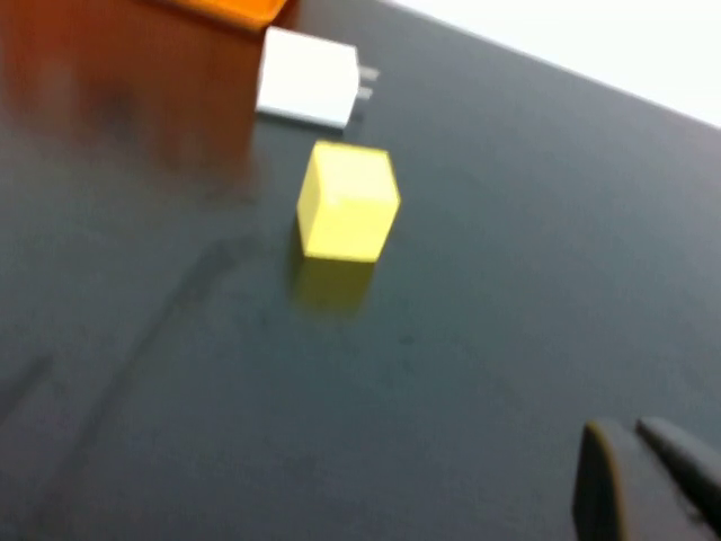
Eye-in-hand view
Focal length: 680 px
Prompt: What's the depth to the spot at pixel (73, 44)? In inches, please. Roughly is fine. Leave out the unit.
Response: 14

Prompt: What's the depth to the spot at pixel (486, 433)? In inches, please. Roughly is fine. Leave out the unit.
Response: 10

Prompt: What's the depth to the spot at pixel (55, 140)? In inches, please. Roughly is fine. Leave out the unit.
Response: 12

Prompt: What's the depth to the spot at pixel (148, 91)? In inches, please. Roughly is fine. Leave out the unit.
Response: 14

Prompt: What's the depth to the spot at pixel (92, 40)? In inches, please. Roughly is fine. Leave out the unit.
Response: 15

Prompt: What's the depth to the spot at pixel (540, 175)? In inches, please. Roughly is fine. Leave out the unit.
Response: 16

